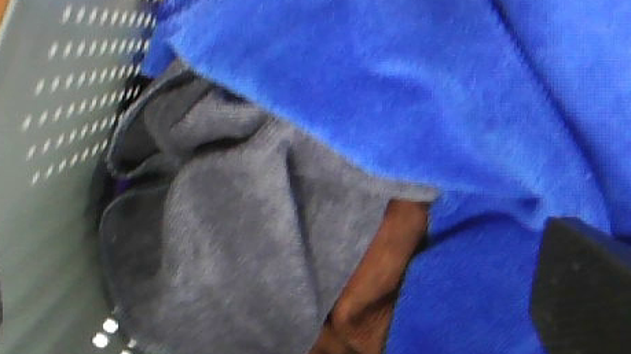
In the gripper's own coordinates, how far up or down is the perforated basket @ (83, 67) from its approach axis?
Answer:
Up: 0.6cm
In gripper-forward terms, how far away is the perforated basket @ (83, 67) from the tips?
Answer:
9.6cm
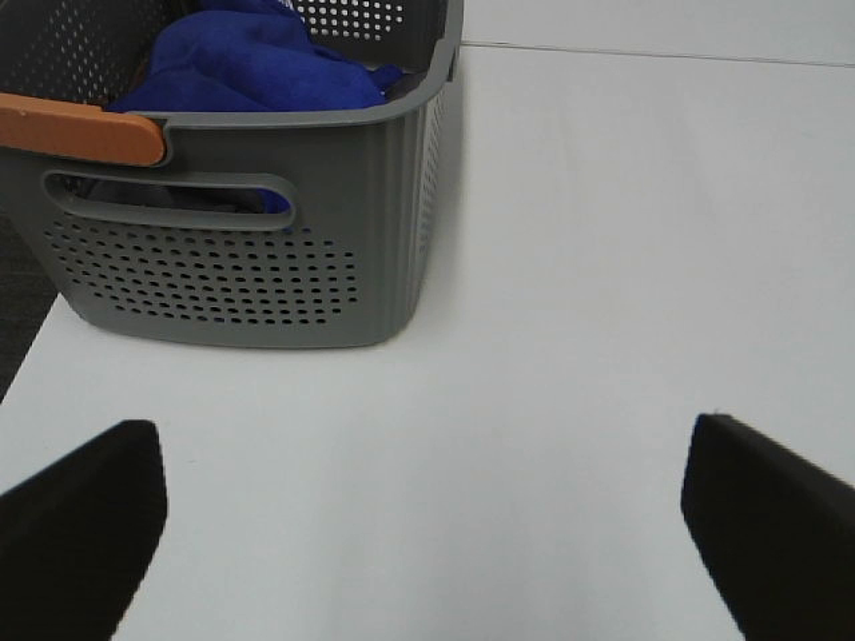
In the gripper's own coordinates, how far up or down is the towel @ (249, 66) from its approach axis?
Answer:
Up: 5.5cm
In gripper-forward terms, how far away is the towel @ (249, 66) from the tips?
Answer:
39.7cm
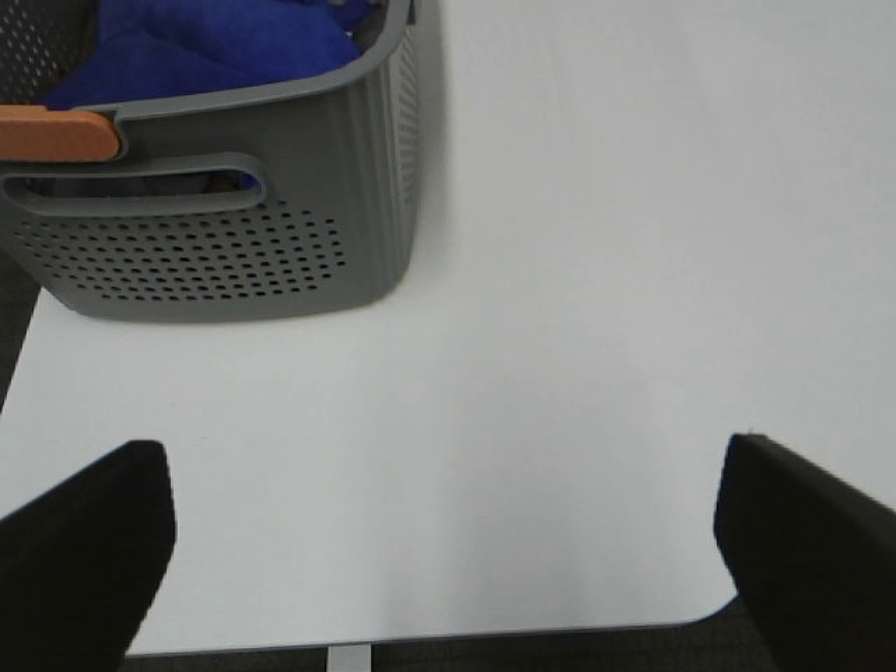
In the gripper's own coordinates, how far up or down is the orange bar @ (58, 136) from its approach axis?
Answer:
Up: 3.6cm
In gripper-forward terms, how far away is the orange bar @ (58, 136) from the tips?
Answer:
19.0cm
